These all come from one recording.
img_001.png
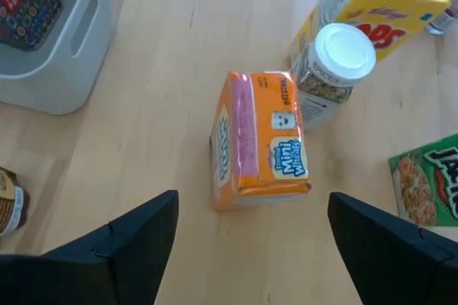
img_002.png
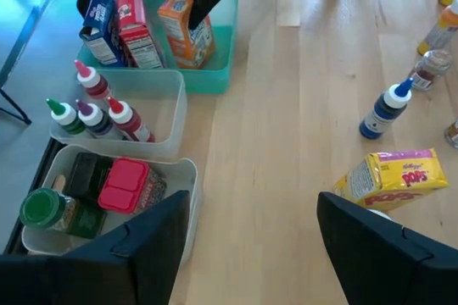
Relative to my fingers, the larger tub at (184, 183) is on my left.
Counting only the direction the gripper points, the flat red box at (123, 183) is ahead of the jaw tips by 20 cm.
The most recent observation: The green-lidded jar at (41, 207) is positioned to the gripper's left.
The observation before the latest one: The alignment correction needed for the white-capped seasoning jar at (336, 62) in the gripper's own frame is 6 cm to the right and 5 cm up.
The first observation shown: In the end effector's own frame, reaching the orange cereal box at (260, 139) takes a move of 1 cm to the right, 1 cm up and 4 cm forward.
